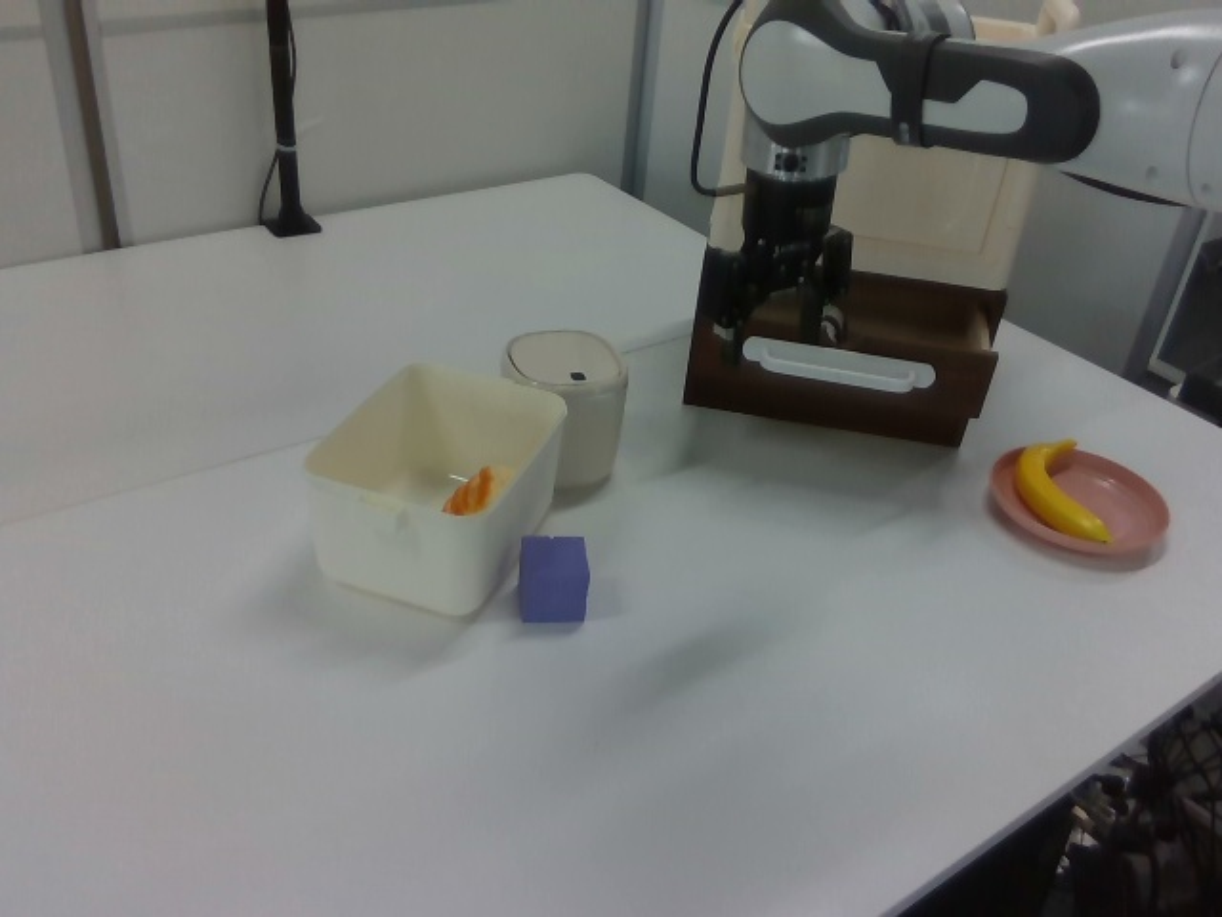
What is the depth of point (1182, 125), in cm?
62.9
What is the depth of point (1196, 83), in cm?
62.2
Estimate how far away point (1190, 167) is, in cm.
63.7
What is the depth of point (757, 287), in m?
0.973
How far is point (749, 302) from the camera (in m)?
0.973
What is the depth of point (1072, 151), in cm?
66.2
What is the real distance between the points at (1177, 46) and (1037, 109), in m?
0.076
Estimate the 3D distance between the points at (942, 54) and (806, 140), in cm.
11.9
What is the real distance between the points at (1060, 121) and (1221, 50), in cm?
8.4
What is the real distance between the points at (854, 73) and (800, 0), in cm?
6.7
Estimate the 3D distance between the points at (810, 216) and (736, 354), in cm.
13.3
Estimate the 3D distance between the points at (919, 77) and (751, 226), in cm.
26.6
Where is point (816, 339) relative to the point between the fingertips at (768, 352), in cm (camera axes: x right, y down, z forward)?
4.4, -1.3, 1.0
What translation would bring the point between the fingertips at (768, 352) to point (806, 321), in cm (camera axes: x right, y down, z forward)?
3.6, -2.8, 1.1
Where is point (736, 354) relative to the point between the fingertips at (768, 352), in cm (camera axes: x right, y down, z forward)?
-3.3, 0.5, -3.6
